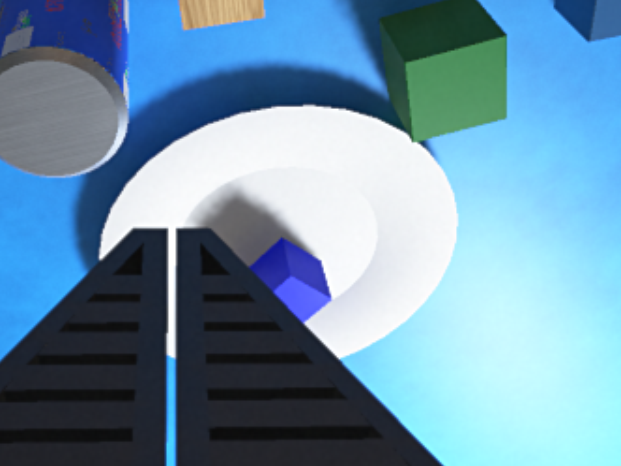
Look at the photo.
Q1. Depth of the surface at column 346, row 234 from the viewer? A rough figure will do. Say it as you would aloud.
A1. Fifty-five centimetres

Q2. From where this photo was taken, how far away is the can near column 57, row 66? A rough figure will do. Say it as you would aloud.
A2. Twenty-nine centimetres

Q3. Is the surface at column 27, row 92 at a shallower depth than the surface at column 483, row 167? Reply YES or NO.
A3. YES

Q4. Which would the camera see as farther away: the surface at column 492, row 141 or the surface at column 386, row 347?
A4. The surface at column 386, row 347

Q5. Give me the depth of the surface at column 45, row 294. A rough figure will do. Say it as you would aloud.
A5. Fifty-four centimetres

Q6. Give me the direct distance from the can near column 57, row 66 to the surface at column 45, row 294. A rough figure will do. Say it as you would aloud.
A6. Twenty-eight centimetres

